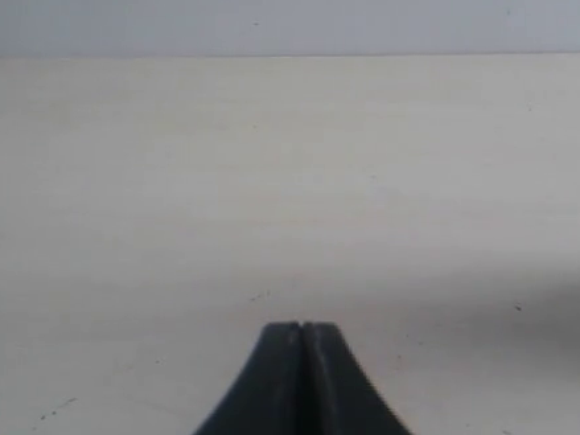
Where along the depth axis is the spot at column 488, row 242, counting from the camera?
41.8 centimetres
Where along the depth axis is the spot at column 360, row 288, counting from the camera?
38.5 centimetres
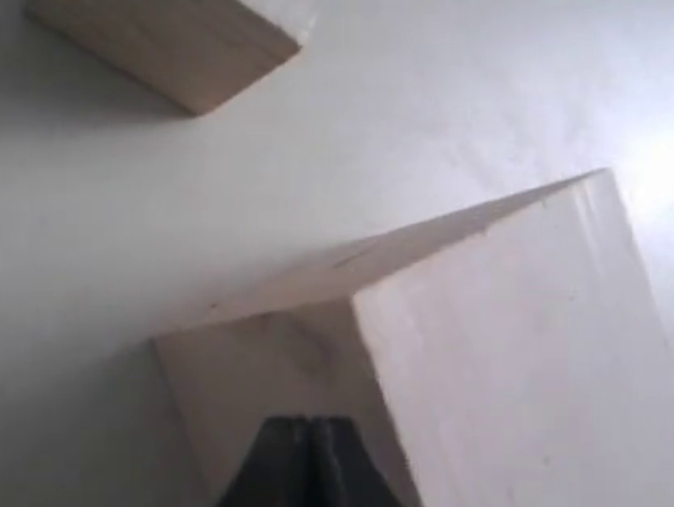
Where along the depth axis is the spot at column 541, row 53, counting from the camera?
30.0 centimetres
Where along the depth axis is the spot at column 615, row 226, counting from the camera?
17.4 centimetres
